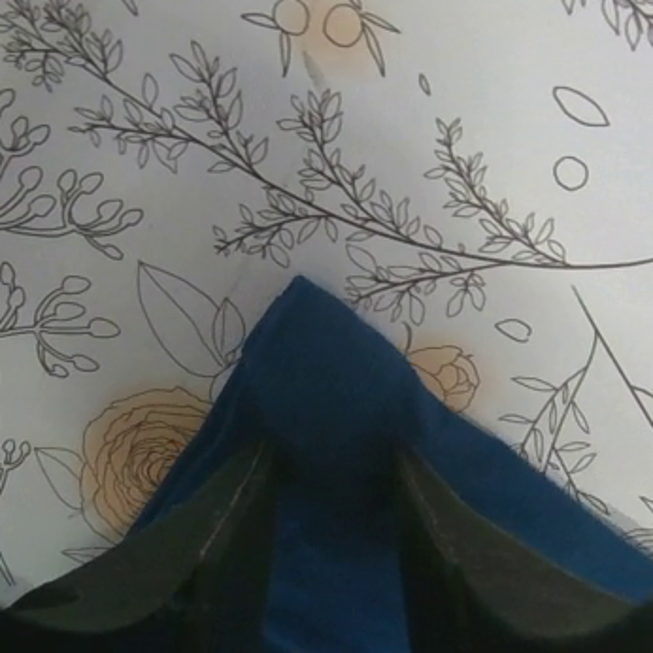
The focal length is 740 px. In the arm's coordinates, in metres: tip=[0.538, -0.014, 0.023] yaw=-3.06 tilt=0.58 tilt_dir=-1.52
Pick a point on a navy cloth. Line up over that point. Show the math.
Navy cloth: pixel (319, 385)
Spot straight below the gripper: (329, 462)
Gap right in the image ≈ -0.002 m
Gap up in the image ≈ 0.017 m
Image right, in the arm's axes = (cos(yaw), sin(yaw)) = (cos(-3.06), sin(-3.06)) = (-0.997, -0.082)
Image up, in the arm's axes = (-sin(yaw), cos(yaw)) = (0.082, -0.997)
Move = gap right * image right + gap up * image up = -0.002 * (-0.997, -0.082) + 0.017 * (0.082, -0.997) = (0.003, -0.017) m
New position = tip + move = (0.538, -0.014) + (0.003, -0.017) = (0.541, -0.031) m
Length of the move = sqrt(0.003^2 + (-0.017)^2) = 0.017 m
Lined up before the move (within 0.02 m)? 0.017 < 0.02, so yes
